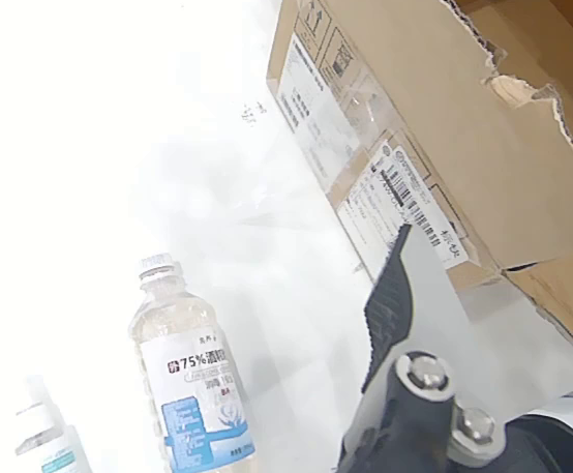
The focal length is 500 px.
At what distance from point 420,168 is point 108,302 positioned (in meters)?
0.258

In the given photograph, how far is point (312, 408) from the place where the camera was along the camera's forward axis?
0.410 meters

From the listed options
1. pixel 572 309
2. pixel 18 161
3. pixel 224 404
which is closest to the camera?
pixel 572 309

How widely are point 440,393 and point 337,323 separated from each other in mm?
343

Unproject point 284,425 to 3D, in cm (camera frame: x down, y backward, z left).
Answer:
(14.7, -40.3, 0.2)

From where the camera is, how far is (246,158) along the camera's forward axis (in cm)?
45.4

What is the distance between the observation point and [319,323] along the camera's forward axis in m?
0.428

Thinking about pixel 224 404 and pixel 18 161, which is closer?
pixel 224 404

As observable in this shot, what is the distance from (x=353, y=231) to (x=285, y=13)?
0.181m

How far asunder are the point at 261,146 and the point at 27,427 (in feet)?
1.005

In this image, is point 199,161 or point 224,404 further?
point 199,161

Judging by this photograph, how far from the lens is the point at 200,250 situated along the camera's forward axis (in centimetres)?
42.5

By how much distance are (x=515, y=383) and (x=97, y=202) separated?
0.369 m

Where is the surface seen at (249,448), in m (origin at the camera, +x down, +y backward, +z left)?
(0.140, -0.339, 0.024)

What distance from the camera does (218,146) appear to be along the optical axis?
1.486ft

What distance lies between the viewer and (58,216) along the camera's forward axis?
40.8 centimetres

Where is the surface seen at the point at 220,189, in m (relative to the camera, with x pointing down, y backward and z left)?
(-0.041, -0.443, 0.057)

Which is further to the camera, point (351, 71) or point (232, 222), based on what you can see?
point (232, 222)

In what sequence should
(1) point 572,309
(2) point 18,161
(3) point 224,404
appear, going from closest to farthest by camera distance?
(1) point 572,309
(3) point 224,404
(2) point 18,161

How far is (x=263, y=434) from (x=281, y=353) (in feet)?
0.207

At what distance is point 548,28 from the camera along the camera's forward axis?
530 millimetres

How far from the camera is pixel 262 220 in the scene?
0.442 meters

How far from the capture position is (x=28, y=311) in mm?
383
